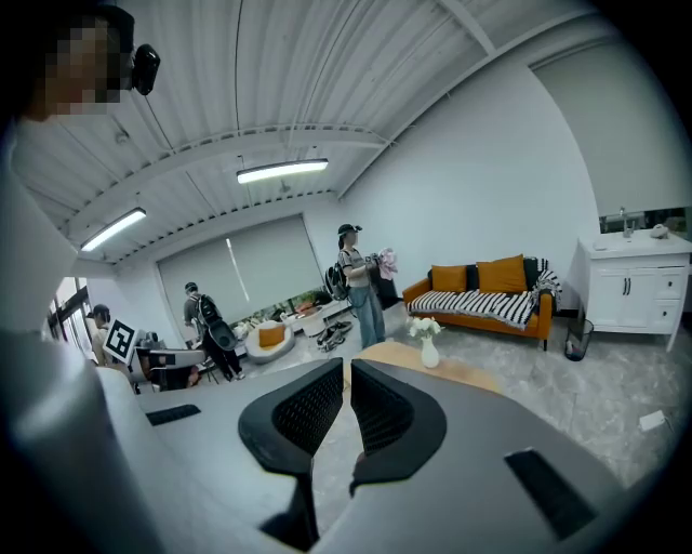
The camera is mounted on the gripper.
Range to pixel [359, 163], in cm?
263.7
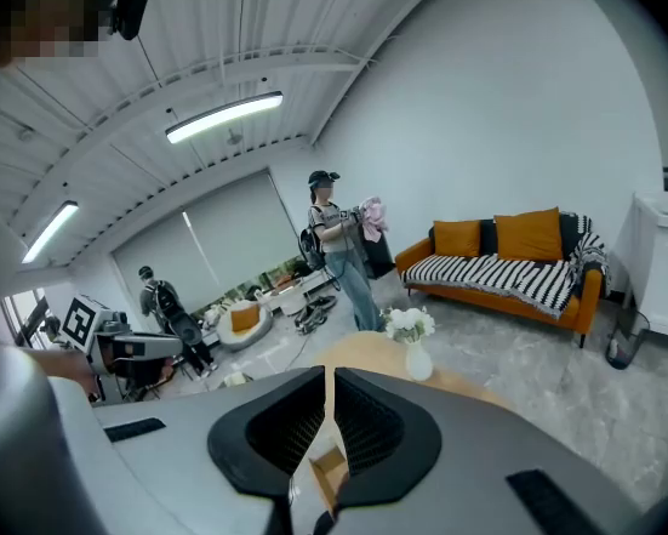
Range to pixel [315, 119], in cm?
264.4
